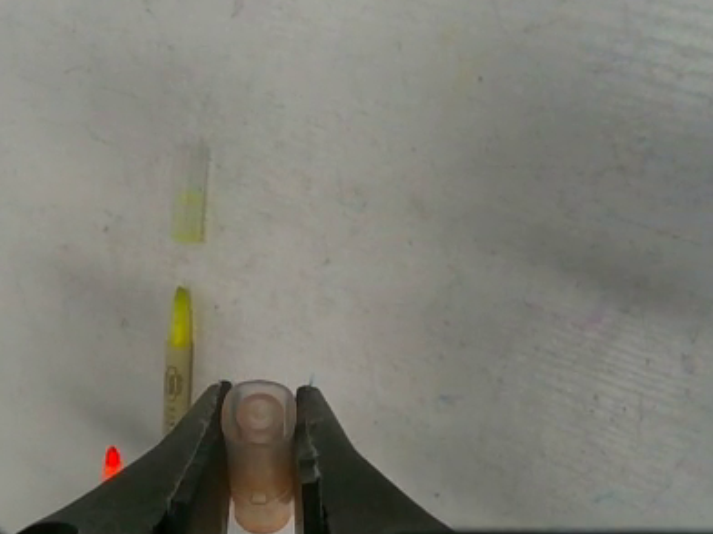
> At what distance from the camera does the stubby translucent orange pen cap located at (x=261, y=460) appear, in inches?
Roughly 4.8 inches
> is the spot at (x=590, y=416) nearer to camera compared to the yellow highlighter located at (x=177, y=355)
Yes
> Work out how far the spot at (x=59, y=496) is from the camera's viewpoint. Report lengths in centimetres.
Roughly 37.7 centimetres
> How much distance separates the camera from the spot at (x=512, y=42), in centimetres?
Roughly 22.8 centimetres
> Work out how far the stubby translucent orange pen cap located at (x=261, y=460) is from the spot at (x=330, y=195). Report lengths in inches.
Roughly 6.2 inches
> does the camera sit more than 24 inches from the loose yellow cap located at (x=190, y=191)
No
